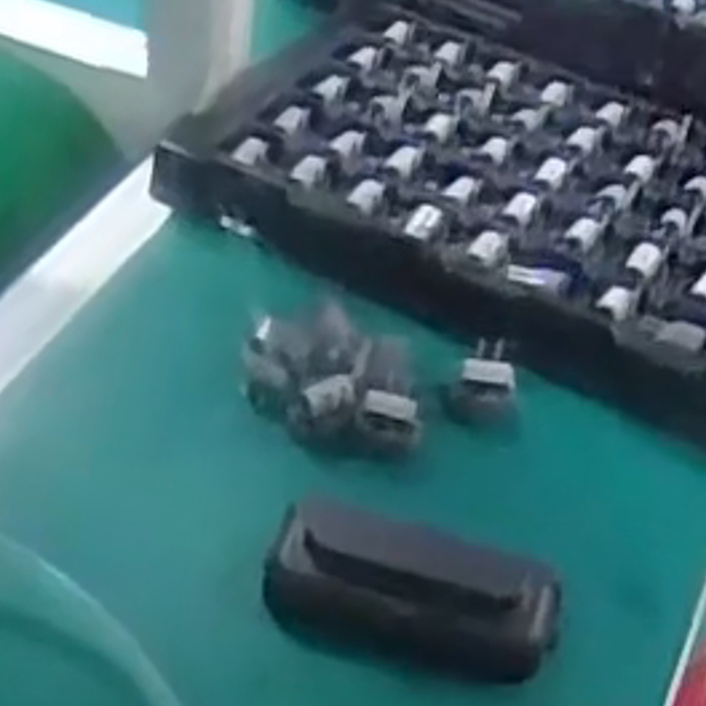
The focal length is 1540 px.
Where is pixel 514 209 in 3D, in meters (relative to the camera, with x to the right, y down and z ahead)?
(0.078, -0.069, 0.739)

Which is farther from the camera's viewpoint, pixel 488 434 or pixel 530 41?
pixel 530 41

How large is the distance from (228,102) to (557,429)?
271mm

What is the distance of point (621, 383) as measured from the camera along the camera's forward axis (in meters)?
0.665

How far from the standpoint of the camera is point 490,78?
32.72 inches

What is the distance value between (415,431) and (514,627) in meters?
0.114

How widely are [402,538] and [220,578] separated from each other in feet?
0.232

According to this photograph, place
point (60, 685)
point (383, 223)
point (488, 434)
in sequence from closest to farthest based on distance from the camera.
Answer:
point (60, 685) → point (488, 434) → point (383, 223)

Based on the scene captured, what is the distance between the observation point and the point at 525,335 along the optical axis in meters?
0.681

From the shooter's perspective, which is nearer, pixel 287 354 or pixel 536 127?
pixel 287 354

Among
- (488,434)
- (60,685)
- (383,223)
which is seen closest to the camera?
(60,685)

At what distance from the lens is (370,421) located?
2.078 ft

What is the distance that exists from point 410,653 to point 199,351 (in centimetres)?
18.1

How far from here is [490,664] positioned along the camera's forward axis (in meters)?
0.558

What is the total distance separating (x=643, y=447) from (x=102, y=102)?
1.151 ft

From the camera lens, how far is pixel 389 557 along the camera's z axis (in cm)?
57.1

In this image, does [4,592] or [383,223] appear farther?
[383,223]

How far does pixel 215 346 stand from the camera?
2.218 ft

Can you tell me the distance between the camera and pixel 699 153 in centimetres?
80.0

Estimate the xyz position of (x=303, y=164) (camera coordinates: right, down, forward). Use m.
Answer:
(-0.024, -0.093, 0.756)

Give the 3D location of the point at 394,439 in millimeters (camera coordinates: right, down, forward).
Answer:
(17, 36, 634)

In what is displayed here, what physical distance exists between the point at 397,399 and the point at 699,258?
181 mm

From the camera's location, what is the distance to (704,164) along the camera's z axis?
2.596ft
